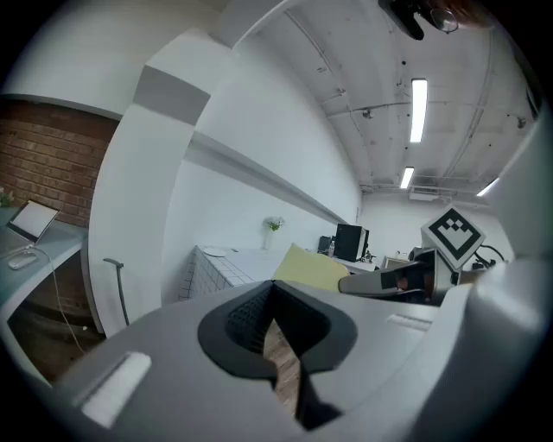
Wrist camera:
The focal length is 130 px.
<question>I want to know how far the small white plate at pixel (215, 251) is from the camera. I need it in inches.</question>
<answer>It's 29.4 in away.</answer>
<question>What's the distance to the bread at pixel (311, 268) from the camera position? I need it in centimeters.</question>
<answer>20.0 cm, roughly.</answer>
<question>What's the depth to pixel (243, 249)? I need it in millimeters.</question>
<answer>997 mm.</answer>
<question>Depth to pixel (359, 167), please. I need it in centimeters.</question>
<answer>Depth: 269.6 cm.</answer>
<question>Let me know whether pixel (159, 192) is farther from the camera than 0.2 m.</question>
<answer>Yes.</answer>
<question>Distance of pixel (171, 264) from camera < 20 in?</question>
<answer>No.</answer>
